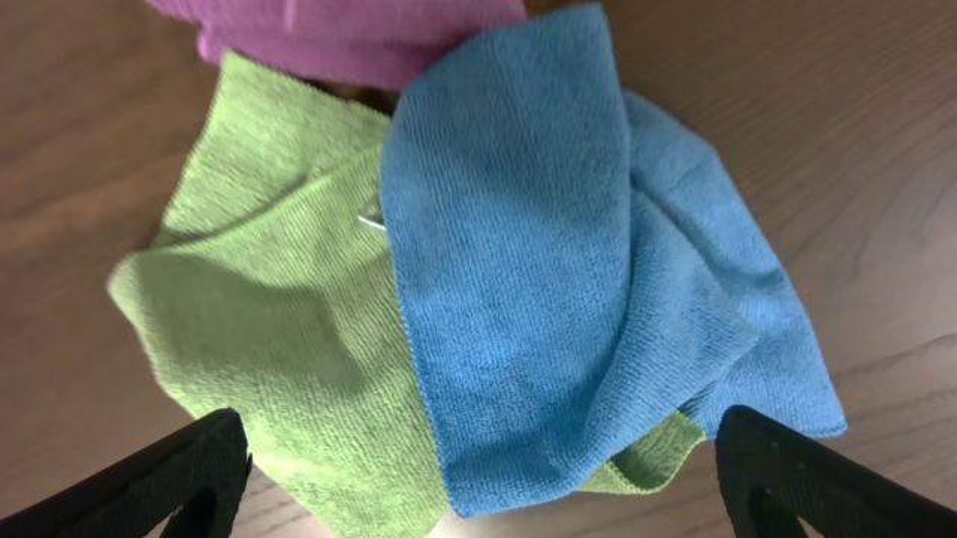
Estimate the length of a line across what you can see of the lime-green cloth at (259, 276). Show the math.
True size ≈ 18.7 cm
Opposite edges: (226, 56), (293, 495)
Apparent size = √((293 − 226)² + (495 − 56)²) = 444 px
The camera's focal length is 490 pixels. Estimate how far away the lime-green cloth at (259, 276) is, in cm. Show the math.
Depth = focal length × true size / apparent size = 490 × 18.7 / 444 = 20.6 cm
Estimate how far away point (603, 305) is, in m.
0.18
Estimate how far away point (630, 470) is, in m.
0.21
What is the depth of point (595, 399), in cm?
17.5
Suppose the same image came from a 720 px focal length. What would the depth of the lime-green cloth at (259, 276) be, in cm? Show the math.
Depth = focal length × true size / apparent size = 720 × 18.7 / 444 = 30.3 cm
